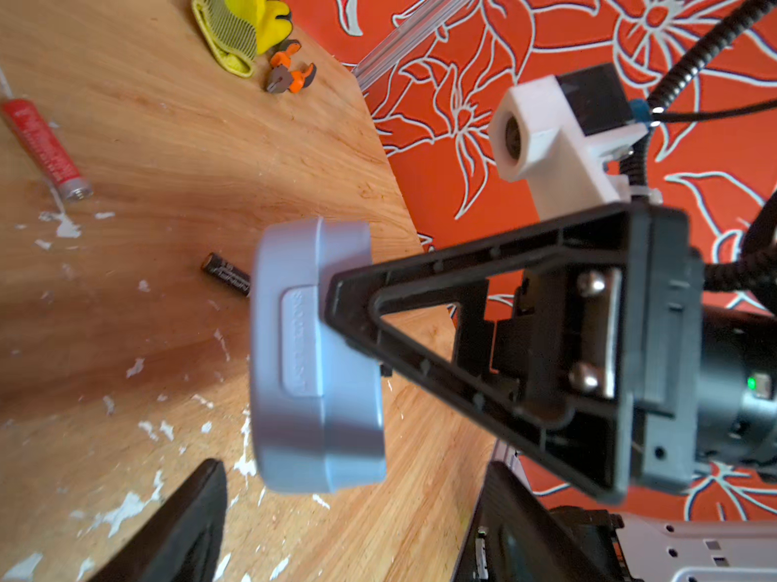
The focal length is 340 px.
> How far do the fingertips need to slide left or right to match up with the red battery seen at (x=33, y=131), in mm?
Left 163 mm
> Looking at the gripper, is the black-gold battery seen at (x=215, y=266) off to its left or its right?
Left
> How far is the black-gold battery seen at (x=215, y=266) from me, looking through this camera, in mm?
226 mm
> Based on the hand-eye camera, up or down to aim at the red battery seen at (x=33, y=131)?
Up
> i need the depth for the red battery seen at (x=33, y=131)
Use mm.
166 mm
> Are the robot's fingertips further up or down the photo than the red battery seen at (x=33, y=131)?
Down
